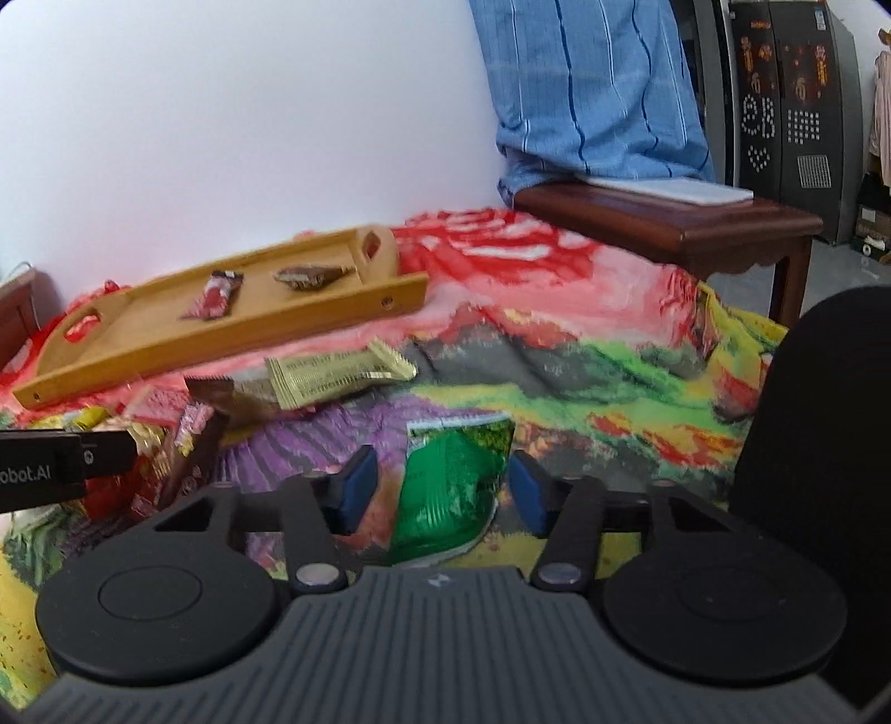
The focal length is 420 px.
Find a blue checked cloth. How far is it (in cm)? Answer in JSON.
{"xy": [589, 81], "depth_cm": 62.5}
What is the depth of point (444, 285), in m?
0.320
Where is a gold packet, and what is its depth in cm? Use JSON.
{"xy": [320, 378], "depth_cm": 20.9}
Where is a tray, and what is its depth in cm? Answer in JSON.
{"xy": [162, 340], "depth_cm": 24.6}
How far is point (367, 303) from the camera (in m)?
0.281
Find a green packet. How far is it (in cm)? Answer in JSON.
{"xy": [456, 463], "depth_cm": 13.4}
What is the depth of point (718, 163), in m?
2.622
